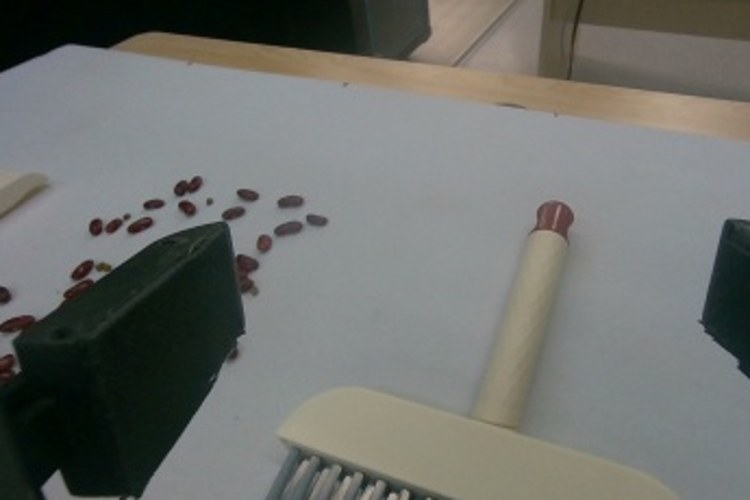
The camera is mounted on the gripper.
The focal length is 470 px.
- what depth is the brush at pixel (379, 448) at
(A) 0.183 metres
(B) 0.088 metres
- A
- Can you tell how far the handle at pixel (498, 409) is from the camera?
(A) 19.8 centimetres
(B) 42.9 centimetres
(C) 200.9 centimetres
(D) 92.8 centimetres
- A
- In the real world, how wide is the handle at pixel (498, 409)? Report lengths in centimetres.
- 2.0 centimetres.
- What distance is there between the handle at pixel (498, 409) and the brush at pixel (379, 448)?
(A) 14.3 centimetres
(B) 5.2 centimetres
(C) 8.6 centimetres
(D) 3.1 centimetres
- B
